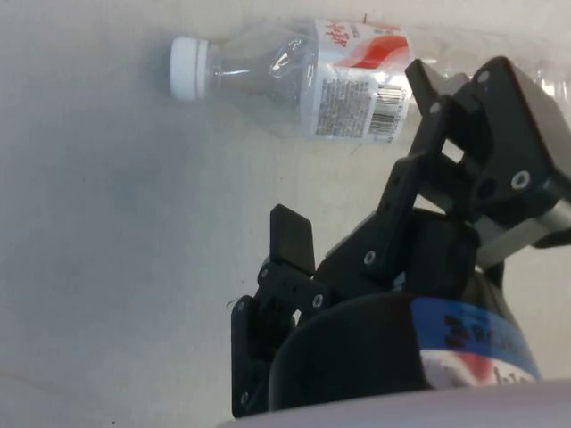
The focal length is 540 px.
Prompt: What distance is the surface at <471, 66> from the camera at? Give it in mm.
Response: 274 mm

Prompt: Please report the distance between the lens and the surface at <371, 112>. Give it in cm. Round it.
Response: 27 cm

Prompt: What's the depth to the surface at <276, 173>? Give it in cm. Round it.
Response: 37 cm

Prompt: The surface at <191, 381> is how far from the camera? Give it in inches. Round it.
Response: 20 in

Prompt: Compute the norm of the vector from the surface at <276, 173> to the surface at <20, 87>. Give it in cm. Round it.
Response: 16 cm

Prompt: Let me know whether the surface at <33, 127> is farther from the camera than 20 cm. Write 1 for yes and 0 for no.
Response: 1

